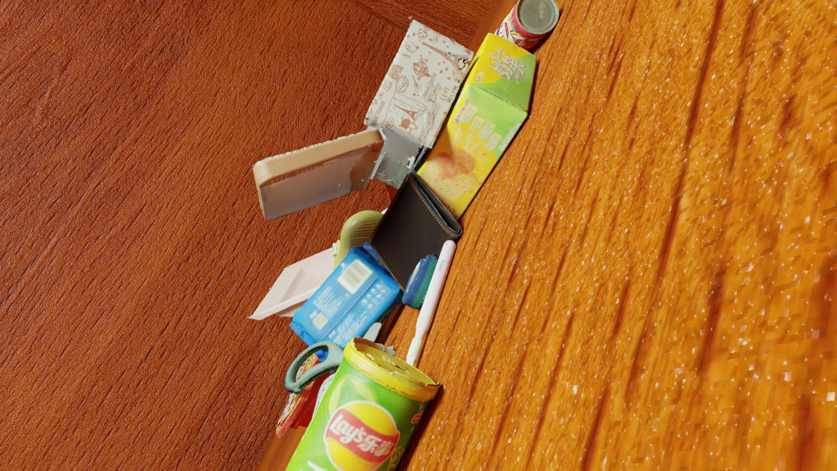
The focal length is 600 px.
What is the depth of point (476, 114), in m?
0.673
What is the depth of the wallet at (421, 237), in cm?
67.8
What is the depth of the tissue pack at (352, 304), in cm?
77.7
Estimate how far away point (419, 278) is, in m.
0.622
